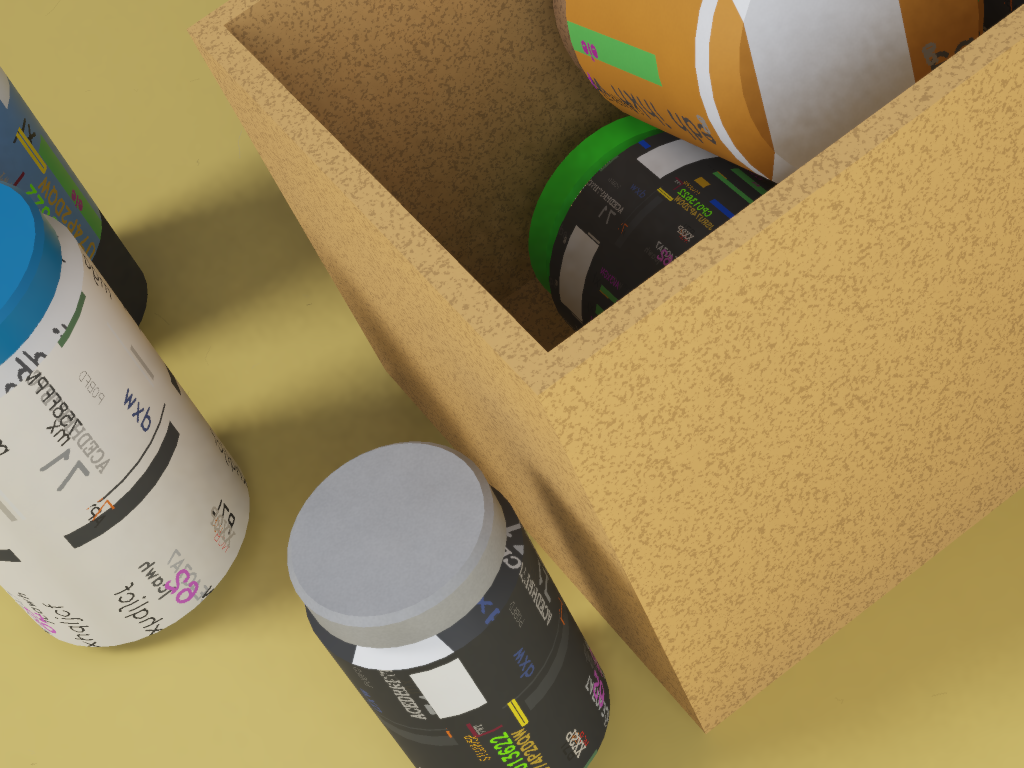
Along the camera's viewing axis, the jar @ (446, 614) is 50.9 cm out.
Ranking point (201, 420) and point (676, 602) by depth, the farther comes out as point (201, 420).
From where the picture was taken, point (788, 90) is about 53.3 cm away.
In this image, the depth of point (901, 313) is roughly 51.8 cm.
